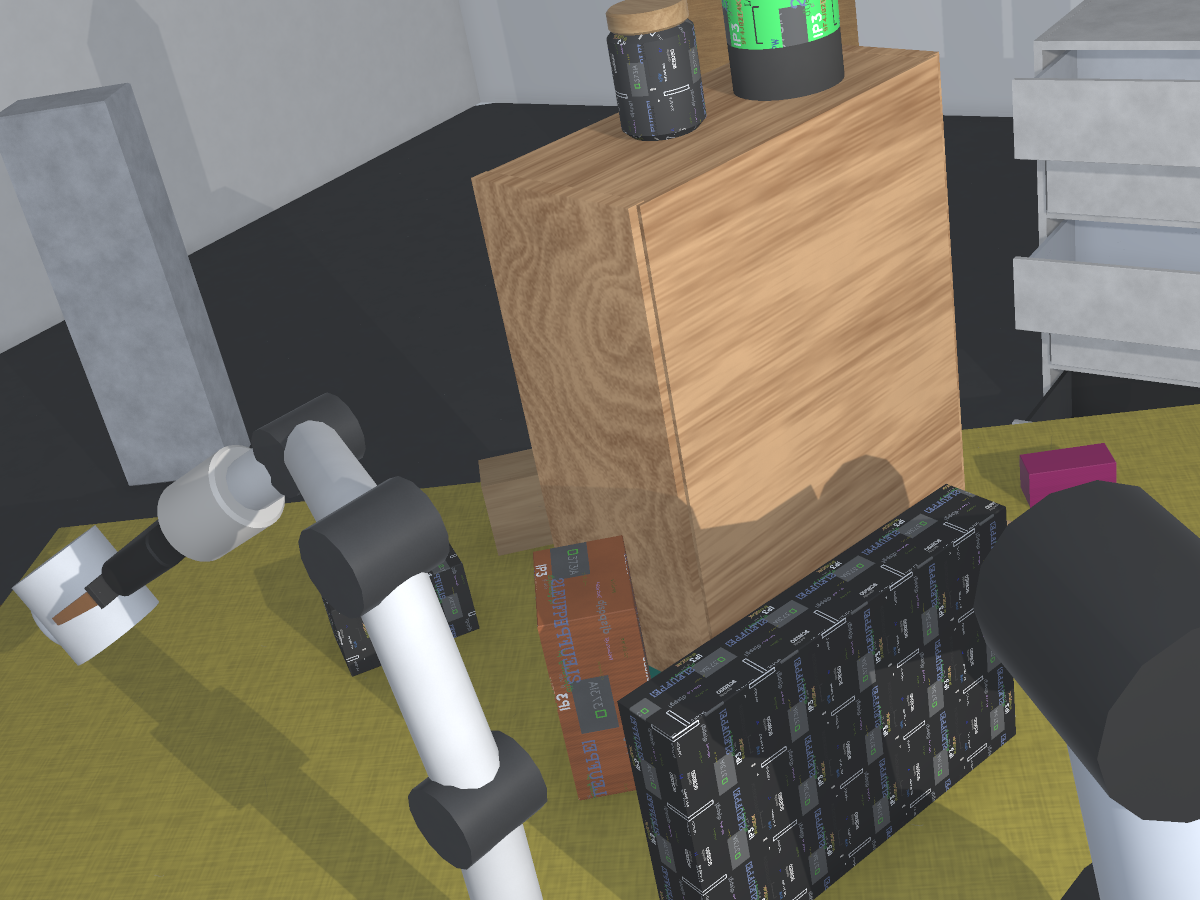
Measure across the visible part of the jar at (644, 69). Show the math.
Actual span ≈ 6.3 cm
Edges: (612, 74), (698, 62)
Apparent span = √((698 - 612)² + (74 - 62)²) = 87 px
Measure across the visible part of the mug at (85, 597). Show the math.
Actual span ≈ 8.2 cm
Edges: (52, 556), (117, 637)
Apparent span = √((117 - 52)² + (637 - 556)²) = 104 px
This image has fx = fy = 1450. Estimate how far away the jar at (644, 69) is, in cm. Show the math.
Distance from the camera = focal length · actual span / apparent span = 1450 · 6.3 / 87 = 105.0 cm
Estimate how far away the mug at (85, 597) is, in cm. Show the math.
Distance from the camera = focal length · actual span / apparent span = 1450 · 8.2 / 104 = 114.3 cm
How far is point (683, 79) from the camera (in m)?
1.051
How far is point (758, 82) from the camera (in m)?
1.109
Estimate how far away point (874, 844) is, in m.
0.984
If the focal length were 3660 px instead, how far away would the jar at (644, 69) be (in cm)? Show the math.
Distance from the camera = focal length · actual span / apparent span = 3660 · 6.3 / 87 = 265.0 cm
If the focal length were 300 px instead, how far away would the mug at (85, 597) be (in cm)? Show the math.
Distance from the camera = focal length · actual span / apparent span = 300 · 8.2 / 104 = 23.7 cm
